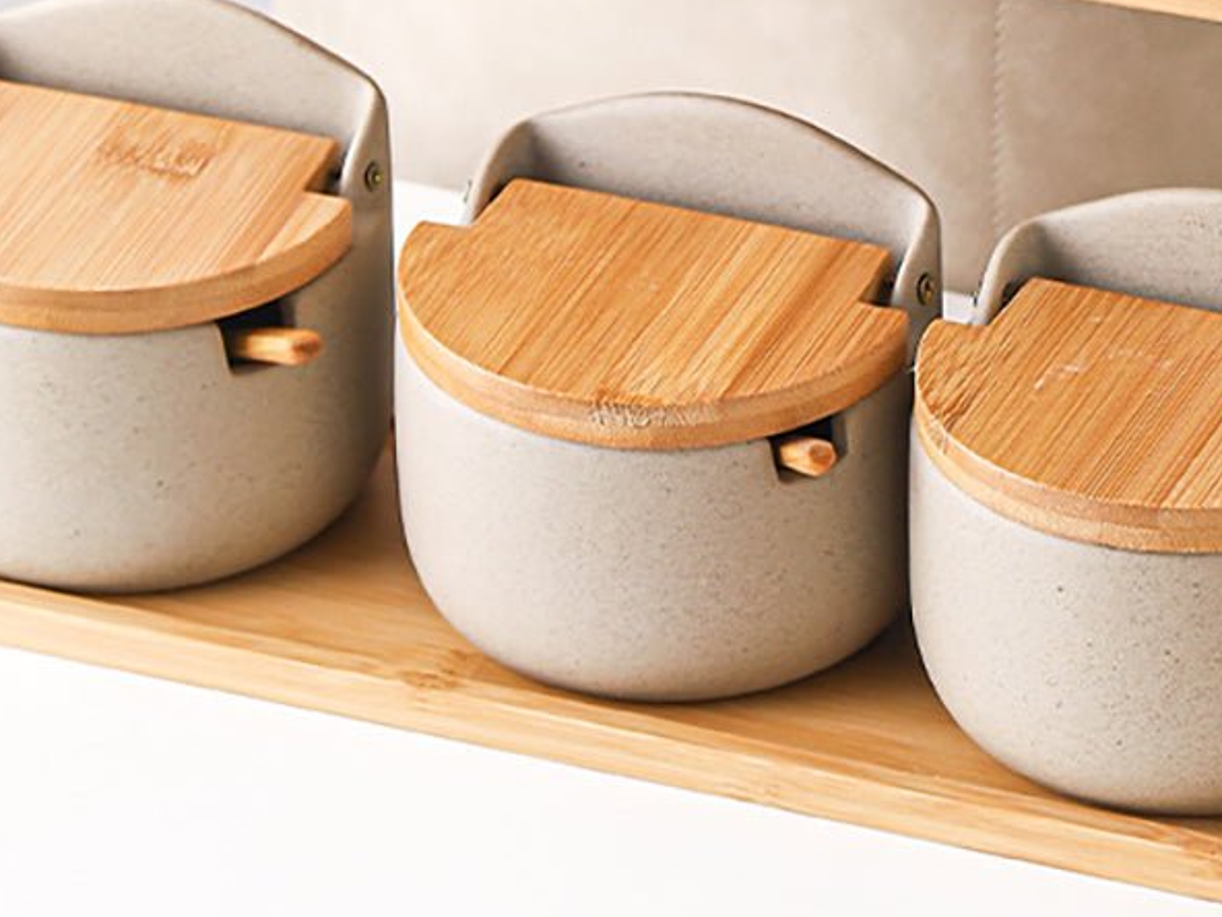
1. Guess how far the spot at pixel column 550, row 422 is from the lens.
The depth is 98.6 centimetres.
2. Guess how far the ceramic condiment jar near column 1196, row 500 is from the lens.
The depth is 95.4 centimetres.
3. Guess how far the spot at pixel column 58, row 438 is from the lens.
The depth is 103.3 centimetres.
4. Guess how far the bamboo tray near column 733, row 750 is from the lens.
The depth is 101.2 centimetres.
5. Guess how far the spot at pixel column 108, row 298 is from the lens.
The depth is 101.6 centimetres.
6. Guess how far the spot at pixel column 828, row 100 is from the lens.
The depth is 124.2 centimetres.
